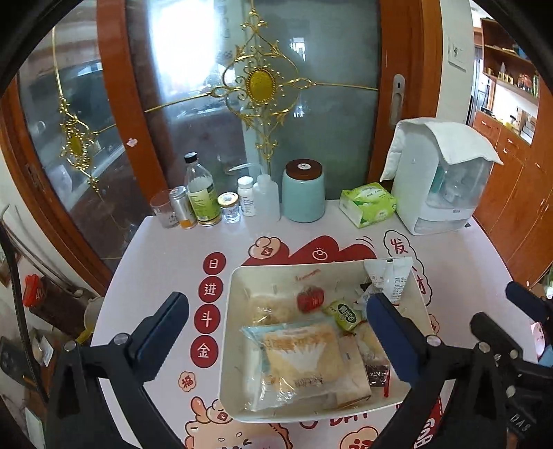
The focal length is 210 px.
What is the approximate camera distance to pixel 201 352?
1.066ft

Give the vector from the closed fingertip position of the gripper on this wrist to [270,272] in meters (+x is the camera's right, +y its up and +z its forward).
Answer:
(-0.008, -0.030, 0.223)

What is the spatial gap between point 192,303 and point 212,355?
12.0cm

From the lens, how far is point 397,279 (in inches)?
11.97

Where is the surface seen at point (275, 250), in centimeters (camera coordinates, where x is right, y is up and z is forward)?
(0.2, -3.7, 48.3)

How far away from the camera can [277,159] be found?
0.549 meters

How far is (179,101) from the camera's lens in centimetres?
40.5

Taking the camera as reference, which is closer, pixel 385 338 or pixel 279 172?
pixel 385 338

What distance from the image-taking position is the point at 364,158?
0.551 metres

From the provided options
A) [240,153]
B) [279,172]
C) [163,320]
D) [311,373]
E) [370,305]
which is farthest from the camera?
[279,172]

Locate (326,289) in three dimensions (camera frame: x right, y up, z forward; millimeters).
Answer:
(98, -107, 392)

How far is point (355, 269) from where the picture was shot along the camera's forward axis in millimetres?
351

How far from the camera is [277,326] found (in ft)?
0.962

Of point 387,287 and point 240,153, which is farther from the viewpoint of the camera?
point 240,153

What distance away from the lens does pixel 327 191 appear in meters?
0.628

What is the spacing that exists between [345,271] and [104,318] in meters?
0.550

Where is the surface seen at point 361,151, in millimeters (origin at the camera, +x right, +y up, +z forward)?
(246, 234, 537)

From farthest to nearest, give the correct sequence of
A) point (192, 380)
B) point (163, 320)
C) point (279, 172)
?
point (279, 172), point (192, 380), point (163, 320)

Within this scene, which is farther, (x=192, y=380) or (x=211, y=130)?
(x=211, y=130)

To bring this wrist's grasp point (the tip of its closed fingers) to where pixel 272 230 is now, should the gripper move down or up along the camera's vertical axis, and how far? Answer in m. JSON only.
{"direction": "up", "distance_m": 0.044}

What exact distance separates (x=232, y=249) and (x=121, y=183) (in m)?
0.483

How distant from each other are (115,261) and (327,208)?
3.424ft

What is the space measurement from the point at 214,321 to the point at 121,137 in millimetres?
521

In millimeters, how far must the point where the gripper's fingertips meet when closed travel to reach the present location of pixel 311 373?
192

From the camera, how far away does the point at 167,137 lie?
46.7 centimetres

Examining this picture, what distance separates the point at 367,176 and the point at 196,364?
2.129 feet

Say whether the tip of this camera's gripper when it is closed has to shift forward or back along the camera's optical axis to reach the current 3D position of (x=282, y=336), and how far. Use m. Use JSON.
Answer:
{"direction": "forward", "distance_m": 0.142}
